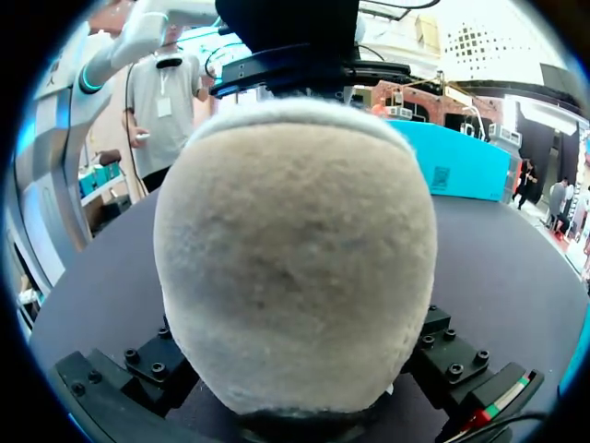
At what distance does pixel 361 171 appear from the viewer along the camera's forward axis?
39 millimetres

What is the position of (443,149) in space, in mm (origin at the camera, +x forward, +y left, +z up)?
(282, -258, 146)

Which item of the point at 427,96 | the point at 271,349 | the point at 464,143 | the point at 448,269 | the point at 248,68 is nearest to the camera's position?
the point at 271,349

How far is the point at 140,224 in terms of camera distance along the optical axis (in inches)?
9.53

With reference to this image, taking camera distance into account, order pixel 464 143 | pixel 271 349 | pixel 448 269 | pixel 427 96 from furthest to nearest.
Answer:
1. pixel 427 96
2. pixel 464 143
3. pixel 448 269
4. pixel 271 349

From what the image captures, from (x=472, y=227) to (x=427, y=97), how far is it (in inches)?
249.06

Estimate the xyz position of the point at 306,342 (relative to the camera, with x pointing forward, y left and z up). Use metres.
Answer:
(0.038, 0.000, -0.026)

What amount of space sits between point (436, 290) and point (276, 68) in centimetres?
20.6

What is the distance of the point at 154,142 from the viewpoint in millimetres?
655

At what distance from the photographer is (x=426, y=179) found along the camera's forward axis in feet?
1.061

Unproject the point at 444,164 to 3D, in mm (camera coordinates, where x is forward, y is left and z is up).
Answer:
(297, -267, 121)

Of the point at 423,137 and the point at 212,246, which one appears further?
the point at 423,137

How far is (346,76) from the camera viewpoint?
90 millimetres

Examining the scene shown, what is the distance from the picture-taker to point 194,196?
38 millimetres

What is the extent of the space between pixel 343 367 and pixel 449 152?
402 millimetres

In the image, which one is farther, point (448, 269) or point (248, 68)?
point (448, 269)

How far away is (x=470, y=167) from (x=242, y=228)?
1.512ft

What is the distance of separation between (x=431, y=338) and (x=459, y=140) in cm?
39.2

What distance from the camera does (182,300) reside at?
40 millimetres

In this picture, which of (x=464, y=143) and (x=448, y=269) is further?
(x=464, y=143)

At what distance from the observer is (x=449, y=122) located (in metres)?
3.992

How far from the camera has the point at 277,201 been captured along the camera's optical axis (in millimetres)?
38

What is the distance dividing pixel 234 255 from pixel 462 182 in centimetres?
45.4
